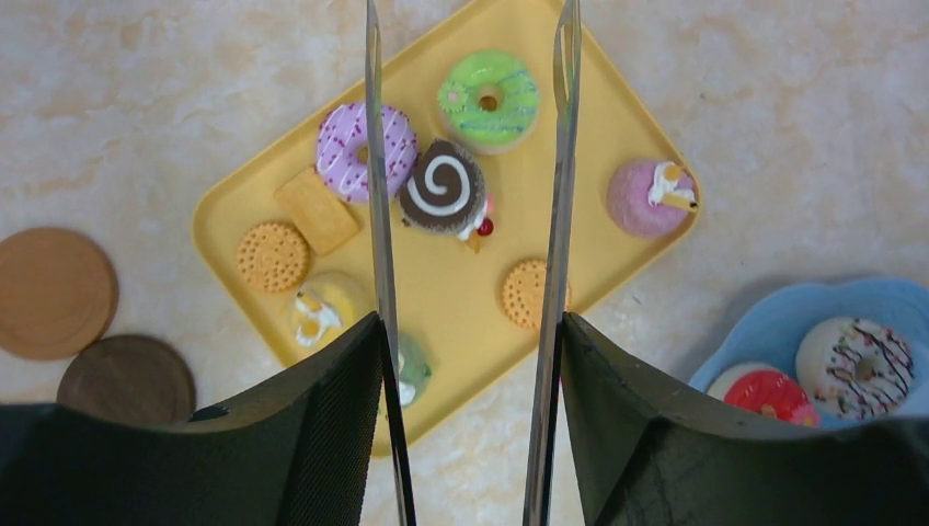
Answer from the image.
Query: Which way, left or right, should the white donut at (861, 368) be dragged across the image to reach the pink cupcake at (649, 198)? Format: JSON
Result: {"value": "left"}
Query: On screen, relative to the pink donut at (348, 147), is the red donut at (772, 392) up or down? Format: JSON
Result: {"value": "down"}
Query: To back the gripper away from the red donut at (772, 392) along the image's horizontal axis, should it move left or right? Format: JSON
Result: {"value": "left"}
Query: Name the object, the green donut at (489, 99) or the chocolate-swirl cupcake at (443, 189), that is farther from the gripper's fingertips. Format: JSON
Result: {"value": "green donut"}
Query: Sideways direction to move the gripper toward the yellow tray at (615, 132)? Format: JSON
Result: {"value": "right"}
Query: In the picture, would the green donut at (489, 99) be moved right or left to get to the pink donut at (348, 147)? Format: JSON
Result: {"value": "left"}
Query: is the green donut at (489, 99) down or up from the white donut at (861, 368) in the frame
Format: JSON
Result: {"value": "up"}
